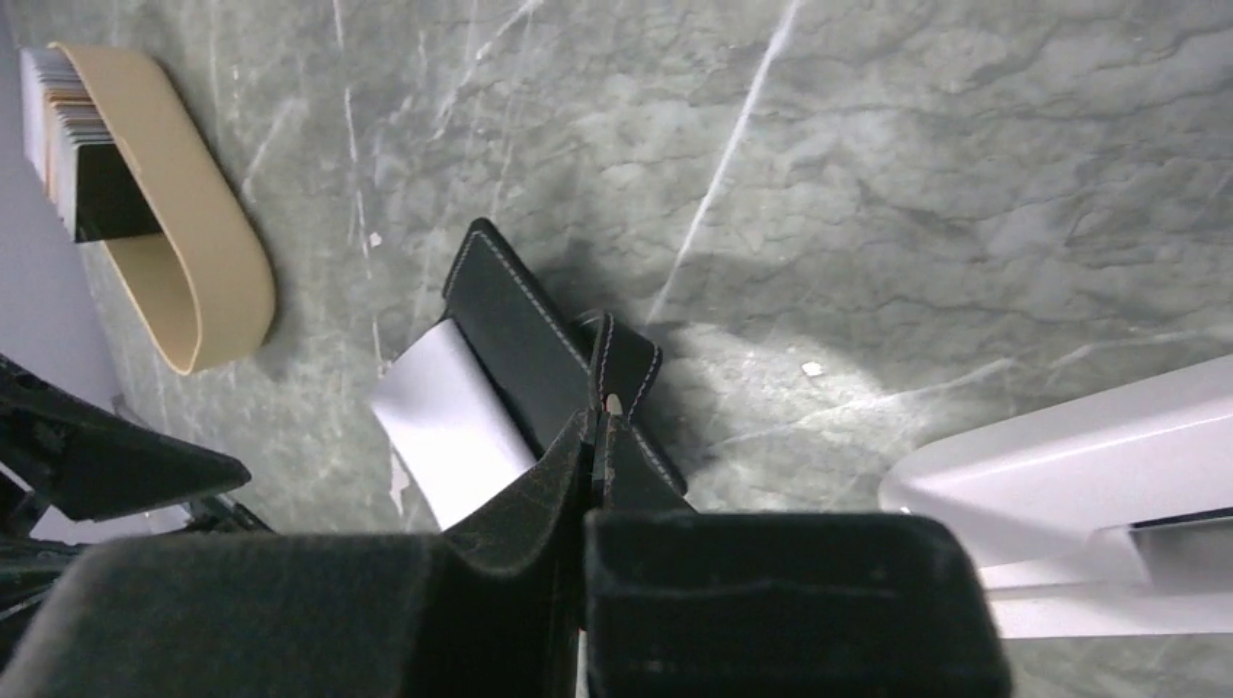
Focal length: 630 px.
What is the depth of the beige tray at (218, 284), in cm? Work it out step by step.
Actual size ≈ 17.9 cm
Opposite edges: (70, 46), (242, 355)
Size in the image = √((242 − 70)² + (355 − 46)²) = 354 px
Distance = focal length × actual size / size in the image = 630 × 17.9 / 354 = 31.9 cm
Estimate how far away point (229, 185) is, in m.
0.354
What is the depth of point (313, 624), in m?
0.031
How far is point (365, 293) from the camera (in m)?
0.298
